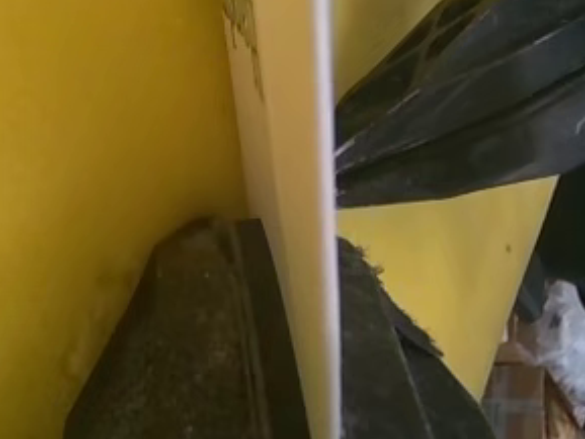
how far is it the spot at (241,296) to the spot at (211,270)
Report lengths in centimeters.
Somewhere around 0.6 cm.
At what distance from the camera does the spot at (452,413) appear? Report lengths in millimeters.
Looks like 69 mm.
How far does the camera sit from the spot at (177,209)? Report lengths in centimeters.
9.4 cm or so.
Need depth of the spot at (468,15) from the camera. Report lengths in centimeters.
That's 12.2 cm.
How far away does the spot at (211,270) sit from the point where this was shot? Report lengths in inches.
It's about 3.0 in away.
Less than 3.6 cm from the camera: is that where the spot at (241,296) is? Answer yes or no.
No.
